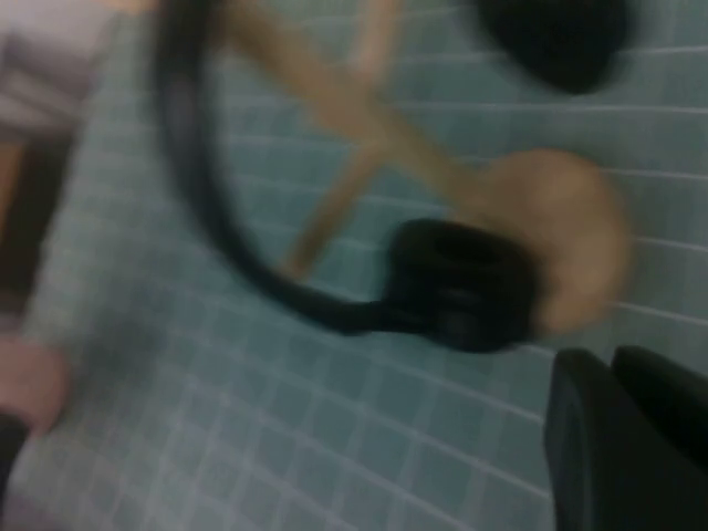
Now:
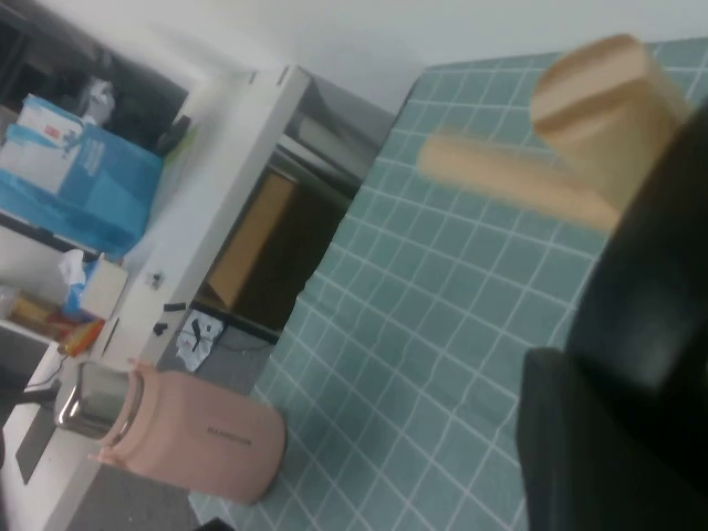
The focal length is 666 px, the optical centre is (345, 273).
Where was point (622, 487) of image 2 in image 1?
on the gripper
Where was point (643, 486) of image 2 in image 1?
on the gripper
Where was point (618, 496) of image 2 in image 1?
on the gripper
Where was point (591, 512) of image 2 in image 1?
on the gripper
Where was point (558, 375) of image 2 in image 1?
on the gripper
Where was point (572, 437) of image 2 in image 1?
on the gripper
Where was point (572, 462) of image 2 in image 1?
on the gripper
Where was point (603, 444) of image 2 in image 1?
on the gripper
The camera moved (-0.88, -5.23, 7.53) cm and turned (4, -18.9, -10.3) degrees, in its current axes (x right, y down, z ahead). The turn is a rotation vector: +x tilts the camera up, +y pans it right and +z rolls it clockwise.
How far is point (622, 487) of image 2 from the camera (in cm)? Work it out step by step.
Same point in image 1: it moves with the camera, so can't triangulate
Estimated depth ≈ 7.2 cm
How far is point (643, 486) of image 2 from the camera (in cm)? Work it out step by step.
Same point in image 1: it moves with the camera, so can't triangulate
Estimated depth ≈ 7.2 cm
